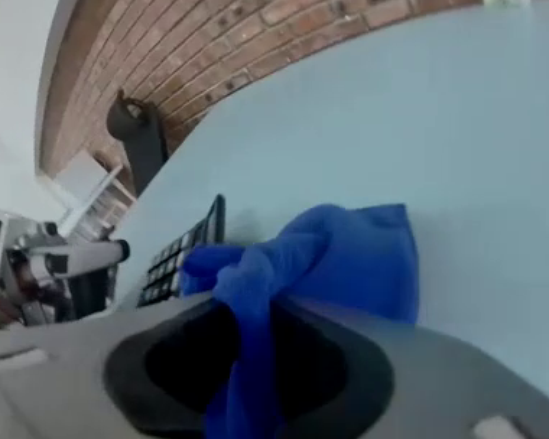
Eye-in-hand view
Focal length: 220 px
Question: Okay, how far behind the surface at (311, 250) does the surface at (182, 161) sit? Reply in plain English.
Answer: The camera's distance to the surface at (182, 161) is greater than its distance to the surface at (311, 250) by 340 mm.

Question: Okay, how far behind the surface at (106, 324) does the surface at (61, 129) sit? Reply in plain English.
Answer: The camera's distance to the surface at (61, 129) is greater than its distance to the surface at (106, 324) by 1092 mm.

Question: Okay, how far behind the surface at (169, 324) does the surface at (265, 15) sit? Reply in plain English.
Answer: The camera's distance to the surface at (265, 15) is greater than its distance to the surface at (169, 324) by 357 mm.

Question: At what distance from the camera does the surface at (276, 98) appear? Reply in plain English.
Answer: The camera sees the surface at (276, 98) at a depth of 410 mm.

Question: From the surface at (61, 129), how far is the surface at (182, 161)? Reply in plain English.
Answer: The surface at (182, 161) lies at a distance from the surface at (61, 129) of about 1686 mm.

